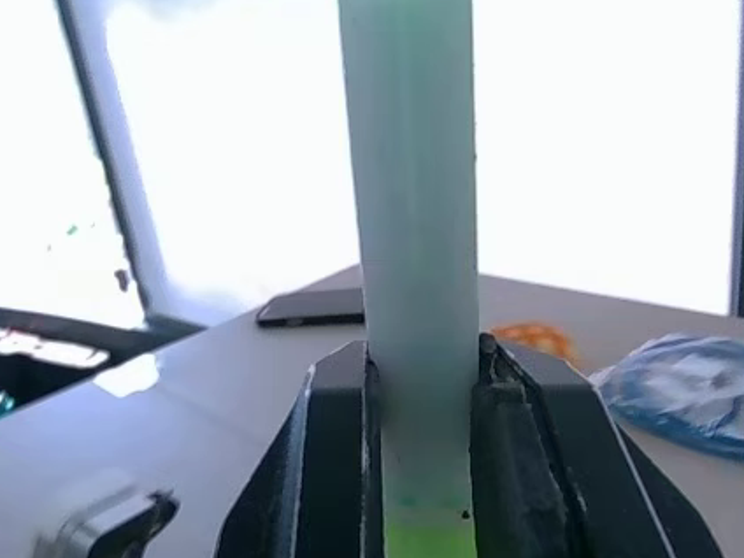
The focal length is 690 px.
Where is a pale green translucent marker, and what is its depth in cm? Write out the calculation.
Position in the image: (411, 230)
Edge pixels: (365, 303), (476, 298)
Apparent size = sqrt((476 - 365)^2 + (303 - 298)^2) = 111 px
Real size: about 1.4 cm
Depth = focal length * real size / apparent size = 690 * 1.4 / 111 = 8.7 cm
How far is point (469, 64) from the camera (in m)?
0.082
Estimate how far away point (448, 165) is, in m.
0.083
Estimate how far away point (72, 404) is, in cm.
69.1
